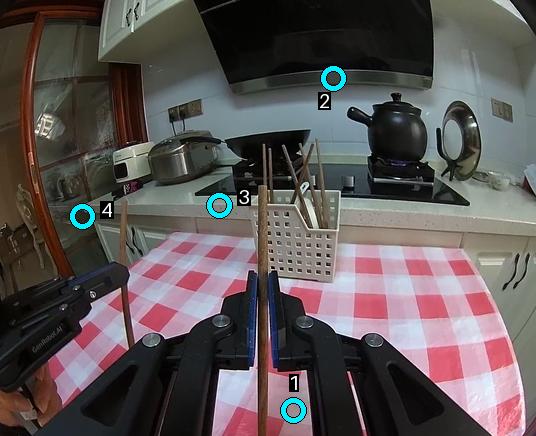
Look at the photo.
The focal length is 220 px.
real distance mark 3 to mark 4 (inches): 44.3
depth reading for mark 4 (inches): 40.2
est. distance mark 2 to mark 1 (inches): 39.7
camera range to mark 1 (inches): 6.8
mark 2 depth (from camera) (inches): 29.9
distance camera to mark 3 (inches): 21.8
